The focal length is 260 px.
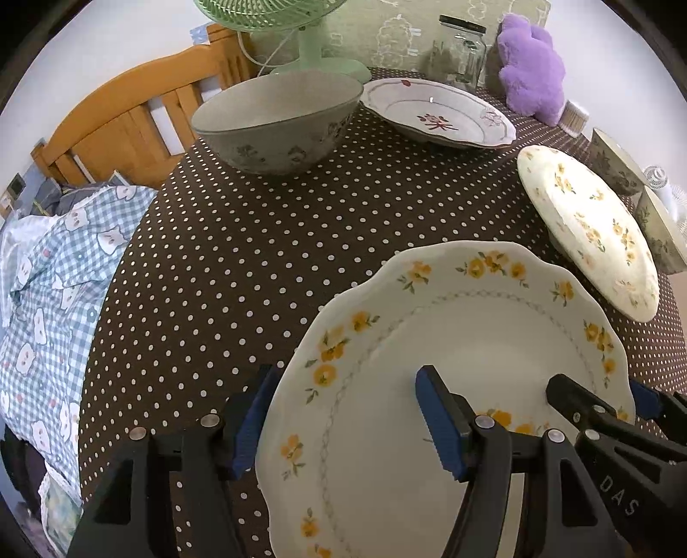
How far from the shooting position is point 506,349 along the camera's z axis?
0.404 feet

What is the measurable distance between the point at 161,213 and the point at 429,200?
22.7cm

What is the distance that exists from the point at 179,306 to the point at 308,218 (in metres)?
0.105

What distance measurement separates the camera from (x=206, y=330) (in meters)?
0.140

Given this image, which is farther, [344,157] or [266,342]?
[344,157]

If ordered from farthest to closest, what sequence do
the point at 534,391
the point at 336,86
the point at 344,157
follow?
the point at 344,157
the point at 336,86
the point at 534,391

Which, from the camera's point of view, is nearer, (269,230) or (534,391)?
(534,391)

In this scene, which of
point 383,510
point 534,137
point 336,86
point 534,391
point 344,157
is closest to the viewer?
point 383,510

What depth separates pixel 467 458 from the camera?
6.1cm

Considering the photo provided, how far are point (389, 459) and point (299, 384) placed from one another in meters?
0.056

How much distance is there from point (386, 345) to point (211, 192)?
0.189m

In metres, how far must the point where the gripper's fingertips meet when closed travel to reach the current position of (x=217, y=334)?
0.076

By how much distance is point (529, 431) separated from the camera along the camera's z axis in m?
0.106

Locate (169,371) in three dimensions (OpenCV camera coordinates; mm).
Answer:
(-106, 43, 128)

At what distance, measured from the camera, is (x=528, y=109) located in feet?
0.907

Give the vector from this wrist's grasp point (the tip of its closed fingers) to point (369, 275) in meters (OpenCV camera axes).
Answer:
(0.014, -0.048, 0.023)

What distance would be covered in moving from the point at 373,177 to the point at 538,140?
29.8cm

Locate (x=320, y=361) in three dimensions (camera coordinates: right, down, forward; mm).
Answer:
(-10, 25, 102)

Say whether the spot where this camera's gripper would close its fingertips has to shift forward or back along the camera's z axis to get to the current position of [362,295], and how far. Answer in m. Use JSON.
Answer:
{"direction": "back", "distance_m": 0.020}

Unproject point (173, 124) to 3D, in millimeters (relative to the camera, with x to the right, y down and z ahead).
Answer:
(-410, -415, 422)

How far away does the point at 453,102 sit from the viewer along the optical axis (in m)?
0.244

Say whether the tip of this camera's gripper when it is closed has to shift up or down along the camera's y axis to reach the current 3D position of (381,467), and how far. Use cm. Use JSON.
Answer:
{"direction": "down", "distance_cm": 4.2}

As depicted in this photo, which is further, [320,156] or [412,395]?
[320,156]

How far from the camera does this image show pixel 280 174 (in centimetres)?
16.9

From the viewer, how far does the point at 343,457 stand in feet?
0.335

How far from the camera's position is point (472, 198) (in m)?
0.186

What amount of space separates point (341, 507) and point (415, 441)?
0.155 ft
